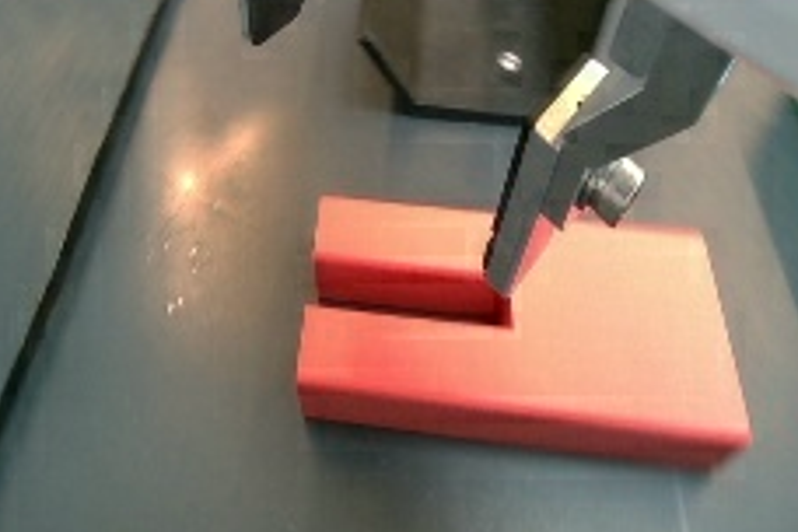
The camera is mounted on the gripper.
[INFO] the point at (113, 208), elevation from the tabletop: 0.00 metres
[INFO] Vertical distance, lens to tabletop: 0.20 metres
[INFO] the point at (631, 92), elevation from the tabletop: 0.14 metres
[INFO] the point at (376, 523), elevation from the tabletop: 0.00 metres
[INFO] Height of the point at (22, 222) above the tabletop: 0.02 metres
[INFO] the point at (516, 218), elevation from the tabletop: 0.11 metres
